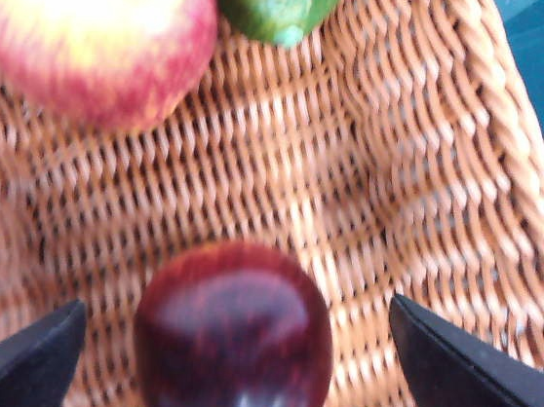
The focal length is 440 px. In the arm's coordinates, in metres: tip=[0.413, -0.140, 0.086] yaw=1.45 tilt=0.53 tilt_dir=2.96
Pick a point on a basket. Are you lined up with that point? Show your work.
Basket: at (373, 149)
Spot straight below the gripper: (242, 309)
Error right in the image ≈ 0.052 m
Error up in the image ≈ 0.059 m
Image right, in the arm's axes = (cos(yaw), sin(yaw)) = (cos(1.45), sin(1.45)) = (0.121, 0.993)
Image up, in the arm's axes = (-sin(yaw), cos(yaw)) = (-0.993, 0.121)
Move = error right * image right + error up * image up = 0.052 * (0.121, 0.993) + 0.059 * (-0.993, 0.121) = (-0.052, 0.059) m
Goal = tip + move = (0.413, -0.140) + (-0.052, 0.059) = (0.361, -0.081) m
Length of the move = sqrt((-0.052)^2 + 0.059^2) = 0.079 m
Lined up (within 0.02 m)? 0.079 >= 0.02, so no
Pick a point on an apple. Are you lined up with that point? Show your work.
Apple: at (102, 46)
Spot straight below the gripper: (242, 309)
Error right in the image ≈ -0.036 m
Error up in the image ≈ 0.067 m
Image right, in the arm's axes = (cos(yaw), sin(yaw)) = (cos(1.45), sin(1.45)) = (0.121, 0.993)
Image up, in the arm's axes = (-sin(yaw), cos(yaw)) = (-0.993, 0.121)
Move = error right * image right + error up * image up = -0.036 * (0.121, 0.993) + 0.067 * (-0.993, 0.121) = (-0.071, -0.028) m
Goal = tip + move = (0.413, -0.140) + (-0.071, -0.028) = (0.342, -0.168) m
Length of the move = sqrt((-0.071)^2 + (-0.028)^2) = 0.076 m
Lined up (within 0.02 m)? 0.076 >= 0.02, so no
